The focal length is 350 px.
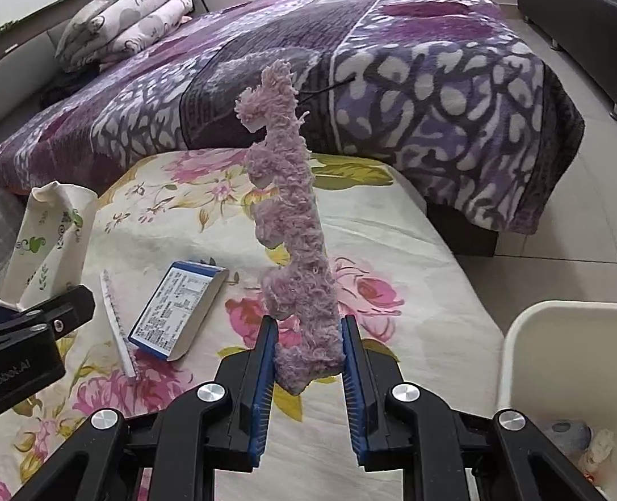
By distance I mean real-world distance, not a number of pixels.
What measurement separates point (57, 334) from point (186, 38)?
1.293 m

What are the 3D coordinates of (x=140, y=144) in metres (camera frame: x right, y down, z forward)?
(-0.315, -0.197, 0.581)

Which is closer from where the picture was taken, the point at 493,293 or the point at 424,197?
the point at 424,197

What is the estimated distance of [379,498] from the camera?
0.554ft

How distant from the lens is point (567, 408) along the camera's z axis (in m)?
0.272

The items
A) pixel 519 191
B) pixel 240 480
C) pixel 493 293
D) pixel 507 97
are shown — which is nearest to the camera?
pixel 240 480

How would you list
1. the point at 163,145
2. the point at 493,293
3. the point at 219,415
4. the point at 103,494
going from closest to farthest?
the point at 103,494 < the point at 219,415 < the point at 493,293 < the point at 163,145

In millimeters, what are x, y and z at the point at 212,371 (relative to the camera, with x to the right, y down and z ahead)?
(-75, 95, 258)

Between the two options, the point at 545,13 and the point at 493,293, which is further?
the point at 545,13

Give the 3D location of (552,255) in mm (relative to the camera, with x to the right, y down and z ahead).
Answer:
(441, 12, 522)

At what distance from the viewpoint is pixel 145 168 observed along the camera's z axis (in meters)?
0.537

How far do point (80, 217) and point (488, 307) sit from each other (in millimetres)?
544

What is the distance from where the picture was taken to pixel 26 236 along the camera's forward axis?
0.522 feet

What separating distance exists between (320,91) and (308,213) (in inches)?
13.91

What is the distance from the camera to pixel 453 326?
236 mm

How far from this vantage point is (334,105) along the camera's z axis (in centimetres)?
41.9

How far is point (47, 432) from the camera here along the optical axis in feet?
0.794

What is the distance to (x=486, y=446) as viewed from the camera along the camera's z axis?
0.205 ft

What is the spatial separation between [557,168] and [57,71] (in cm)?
214.0

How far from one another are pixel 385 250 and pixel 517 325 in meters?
0.136

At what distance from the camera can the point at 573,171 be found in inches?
25.07

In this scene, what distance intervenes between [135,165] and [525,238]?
0.732 metres

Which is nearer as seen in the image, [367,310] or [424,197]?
[367,310]
